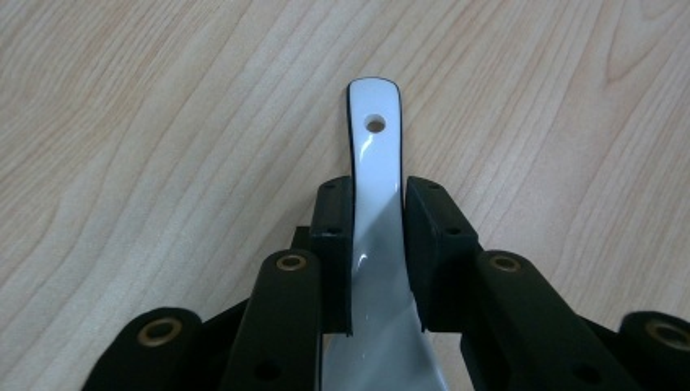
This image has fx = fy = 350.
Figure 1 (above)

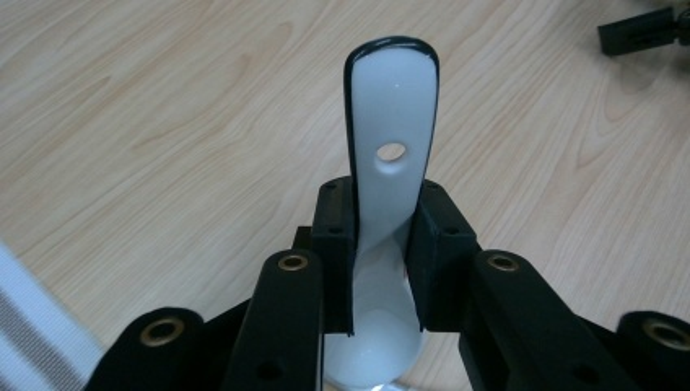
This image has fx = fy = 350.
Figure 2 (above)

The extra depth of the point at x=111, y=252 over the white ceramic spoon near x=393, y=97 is 120 millimetres.
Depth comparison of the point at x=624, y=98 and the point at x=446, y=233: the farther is the point at x=624, y=98.
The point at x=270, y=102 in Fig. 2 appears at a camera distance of 236 millimetres.
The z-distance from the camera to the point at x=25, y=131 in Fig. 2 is 226 millimetres.
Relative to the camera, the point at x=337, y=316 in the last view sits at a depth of 82 millimetres.
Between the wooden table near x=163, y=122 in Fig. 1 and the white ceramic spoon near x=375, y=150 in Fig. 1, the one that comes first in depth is the white ceramic spoon.
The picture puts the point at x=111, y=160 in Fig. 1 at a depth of 114 millimetres.
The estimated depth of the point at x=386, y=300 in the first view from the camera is 91 millimetres.
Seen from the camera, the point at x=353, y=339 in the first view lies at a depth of 89 millimetres.
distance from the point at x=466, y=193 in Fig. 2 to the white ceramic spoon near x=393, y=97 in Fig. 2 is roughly 152 millimetres
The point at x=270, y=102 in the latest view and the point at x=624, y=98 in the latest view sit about 242 millimetres from each other.
